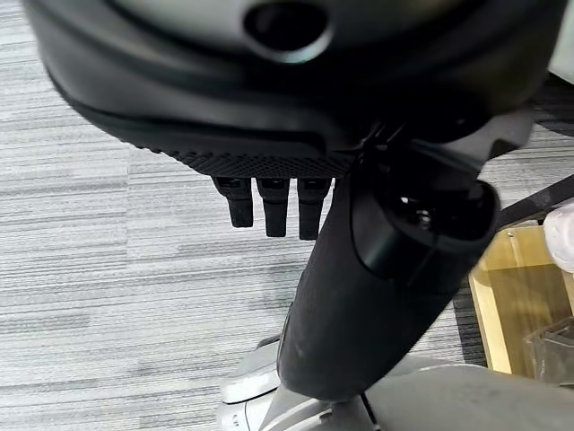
- Tell me how far it is between the spot at (286, 368) and the spot at (114, 299). (Unit: centimeters) A rough figure will do.
- 56 cm
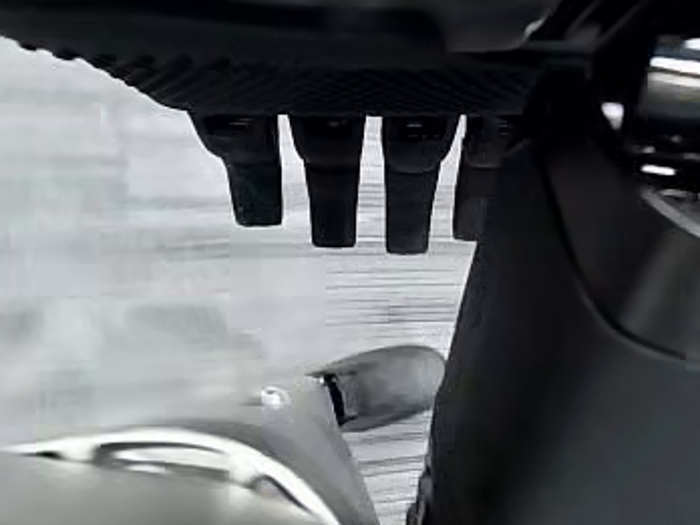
- Tell me how far it is between the spot at (107, 270) and the spot at (517, 296). (Unit: centimeters) A rough figure will do.
- 54 cm
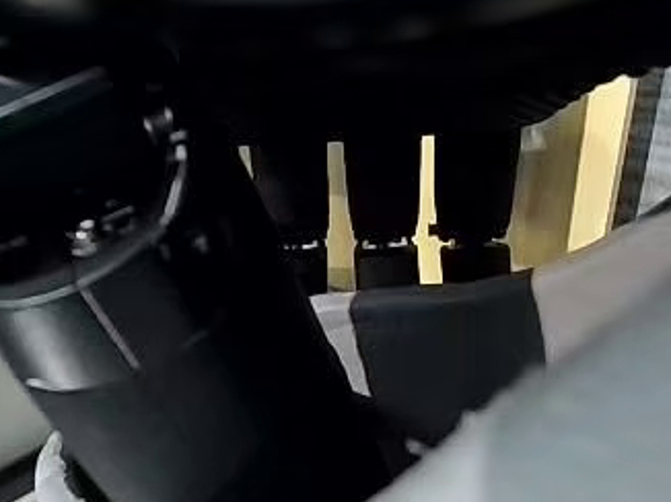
- Tell me how far it is between the spot at (357, 66) and the spot at (400, 361). (Unit: centimeters) A rough figure will do.
- 4 cm
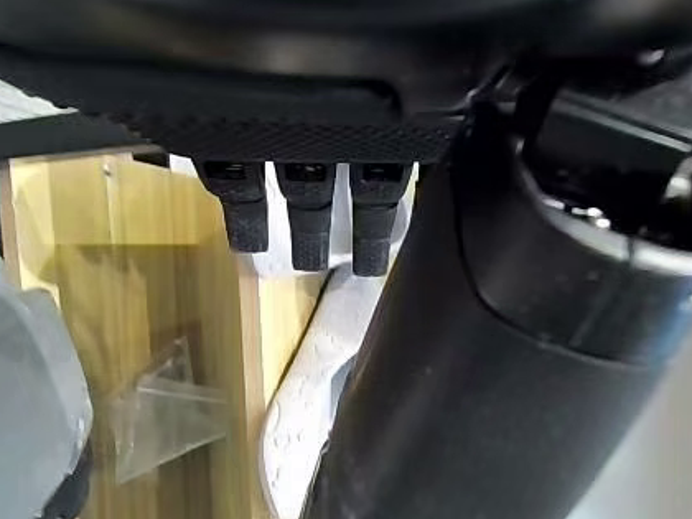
- Tell me how far it is between the spot at (437, 381) and the spot at (503, 388). (Unit: centimeters) A rough figure will do.
- 1 cm
